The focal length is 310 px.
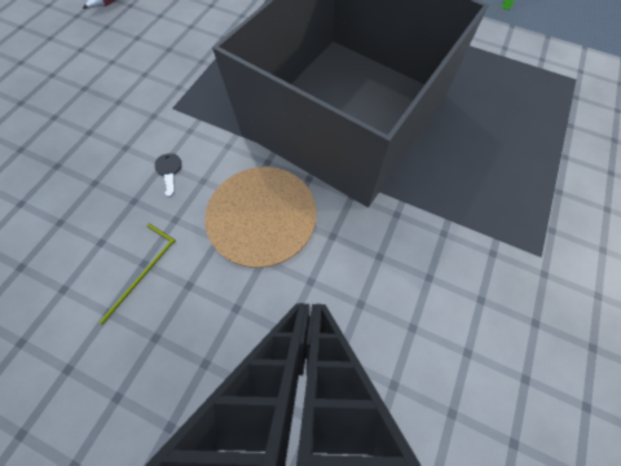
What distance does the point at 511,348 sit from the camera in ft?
0.684

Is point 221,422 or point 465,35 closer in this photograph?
point 221,422

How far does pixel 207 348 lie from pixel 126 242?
0.351ft

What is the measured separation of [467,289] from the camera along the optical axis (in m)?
0.226

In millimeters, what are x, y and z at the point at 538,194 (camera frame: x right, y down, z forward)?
(196, -32, 254)

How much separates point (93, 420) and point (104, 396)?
0.52 inches

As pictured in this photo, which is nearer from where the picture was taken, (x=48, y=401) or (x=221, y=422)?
(x=221, y=422)

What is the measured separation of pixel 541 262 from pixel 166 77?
37.9 cm

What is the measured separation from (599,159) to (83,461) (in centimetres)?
45.4

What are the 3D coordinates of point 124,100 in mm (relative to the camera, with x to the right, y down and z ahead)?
(-176, -126, 306)

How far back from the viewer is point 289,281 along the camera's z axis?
0.232m

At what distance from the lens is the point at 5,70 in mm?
325

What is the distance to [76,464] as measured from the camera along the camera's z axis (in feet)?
0.635

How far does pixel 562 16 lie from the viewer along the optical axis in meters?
1.576

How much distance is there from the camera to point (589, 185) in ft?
0.842

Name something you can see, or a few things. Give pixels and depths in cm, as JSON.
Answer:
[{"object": "bin", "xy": [347, 74], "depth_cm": 30.9}, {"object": "coaster", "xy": [260, 216], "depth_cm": 25.0}, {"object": "hex key", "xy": [144, 273], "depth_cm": 23.5}]

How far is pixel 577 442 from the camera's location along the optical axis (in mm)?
186
